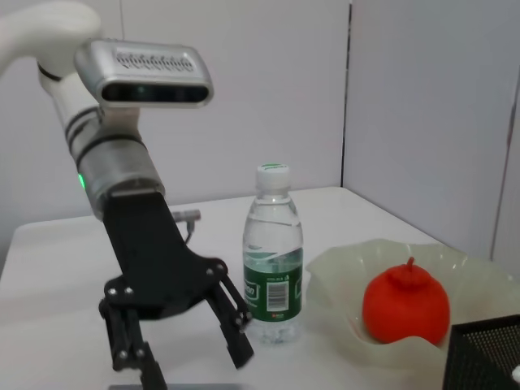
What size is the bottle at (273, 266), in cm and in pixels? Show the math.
Real span ≈ 18.0 cm
Edge pixels: (273, 164), (273, 343)
Apparent span = 343 - 164 = 179 px
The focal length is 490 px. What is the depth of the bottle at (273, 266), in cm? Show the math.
Distance = focal length · real span / apparent span = 490 · 18.0 / 179 = 49.3 cm
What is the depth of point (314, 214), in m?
0.84
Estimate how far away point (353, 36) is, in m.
0.89
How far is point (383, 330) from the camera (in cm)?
47.6
